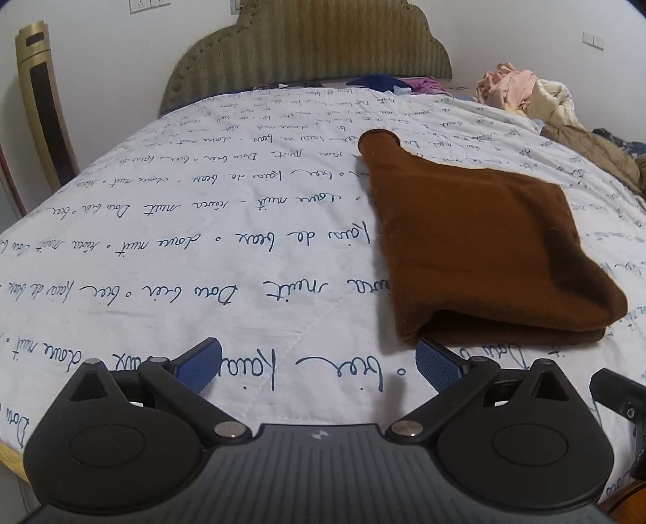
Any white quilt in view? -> yep
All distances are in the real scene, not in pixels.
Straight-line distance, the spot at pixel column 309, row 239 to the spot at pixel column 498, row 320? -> 16.5 centimeters
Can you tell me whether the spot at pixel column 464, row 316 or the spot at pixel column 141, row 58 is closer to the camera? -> the spot at pixel column 464, row 316
